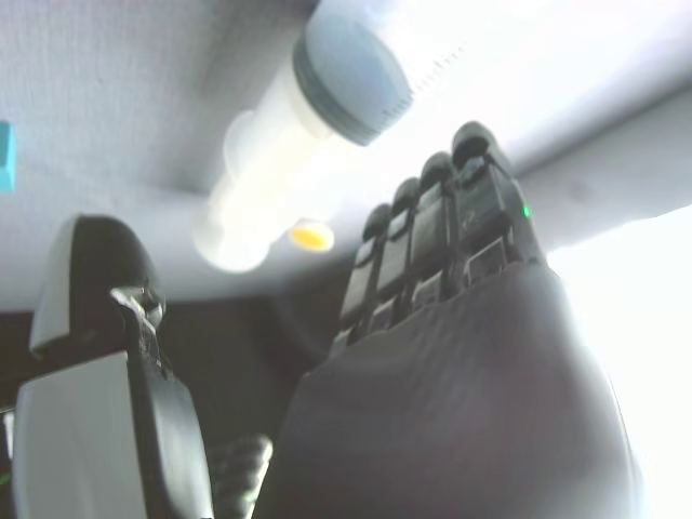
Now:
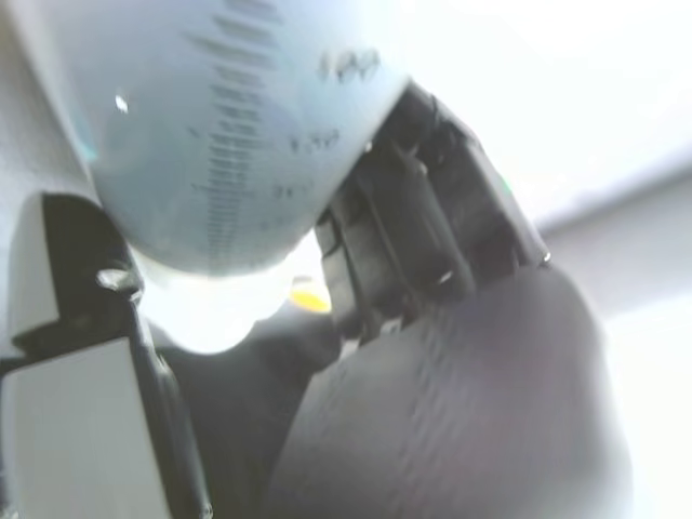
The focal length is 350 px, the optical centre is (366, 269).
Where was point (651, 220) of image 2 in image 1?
[610, 155]
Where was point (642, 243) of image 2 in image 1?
[603, 176]
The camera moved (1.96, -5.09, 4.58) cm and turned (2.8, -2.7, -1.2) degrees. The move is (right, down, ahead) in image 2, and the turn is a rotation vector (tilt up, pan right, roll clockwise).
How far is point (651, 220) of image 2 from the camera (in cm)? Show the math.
Match in image 1: (610, 155)
Lens distortion: small
Corrected for the turn = (610, 155) rotated by (-2.8, 2.7, 1.2) degrees = (634, 175)
Disparity in y = 175 - 220 = -45 px
Pixels from centre = 175 - 269 = -94 px
Depth = (focal length · move down - pixels from centre · move ahead) / disparity = (350 · (-5.09) - (-94) · 4.58) / (-45) = (-1781.5 - (-430.52)) / (-45) = -1350.98 / (-45) = 30.0 cm
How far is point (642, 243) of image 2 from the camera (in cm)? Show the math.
Match in image 1: (603, 176)
Lens distortion: small
Corrected for the turn = (603, 176) rotated by (-2.8, 2.7, 1.2) degrees = (627, 197)
Disparity in y = 197 - 243 = -46 px
Pixels from centre = 197 - 269 = -72 px
Depth = (focal length · move down - pixels from centre · move ahead) / disparity = (350 · (-5.09) - (-72) · 4.58) / (-46) = (-1781.5 - (-329.76)) / (-46) = -1451.74 / (-46) = 31.6 cm
